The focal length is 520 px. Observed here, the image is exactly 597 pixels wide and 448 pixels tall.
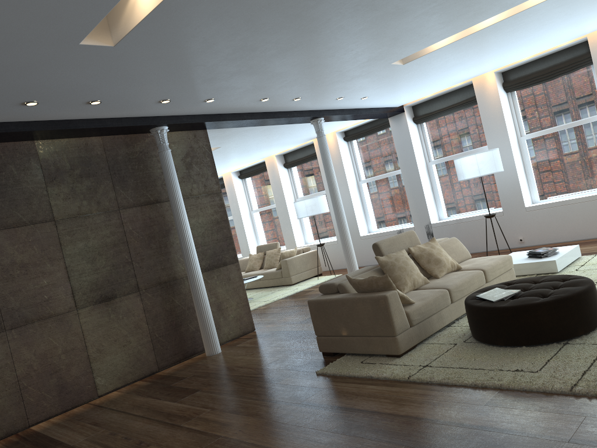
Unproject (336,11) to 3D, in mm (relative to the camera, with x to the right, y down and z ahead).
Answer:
(316, -1752, 4273)

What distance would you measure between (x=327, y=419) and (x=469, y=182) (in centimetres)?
709

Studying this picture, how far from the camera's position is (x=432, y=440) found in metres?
2.97

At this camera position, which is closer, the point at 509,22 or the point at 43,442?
the point at 43,442

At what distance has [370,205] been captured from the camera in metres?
11.4

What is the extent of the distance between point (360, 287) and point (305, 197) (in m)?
8.03

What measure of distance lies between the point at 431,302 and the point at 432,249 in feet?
3.86

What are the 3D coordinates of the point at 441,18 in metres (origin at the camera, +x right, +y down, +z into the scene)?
(1.41, -2.03, 5.12)

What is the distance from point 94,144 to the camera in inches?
239

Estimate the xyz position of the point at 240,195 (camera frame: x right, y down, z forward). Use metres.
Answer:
(-1.59, -0.77, 14.15)

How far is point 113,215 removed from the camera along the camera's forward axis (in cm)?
612

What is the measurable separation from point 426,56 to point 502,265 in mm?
2735

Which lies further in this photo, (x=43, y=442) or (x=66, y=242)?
(x=66, y=242)

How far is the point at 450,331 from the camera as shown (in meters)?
4.93

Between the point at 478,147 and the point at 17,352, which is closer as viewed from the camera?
the point at 17,352

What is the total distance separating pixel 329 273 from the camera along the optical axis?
1157 centimetres

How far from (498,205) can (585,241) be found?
5.64 ft

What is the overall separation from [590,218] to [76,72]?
749 cm

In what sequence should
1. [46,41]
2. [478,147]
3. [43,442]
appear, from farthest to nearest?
[478,147], [43,442], [46,41]

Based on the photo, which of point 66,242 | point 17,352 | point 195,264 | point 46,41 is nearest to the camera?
point 46,41

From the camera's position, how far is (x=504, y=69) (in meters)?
8.60

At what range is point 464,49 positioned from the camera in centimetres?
661

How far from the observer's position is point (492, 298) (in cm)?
435
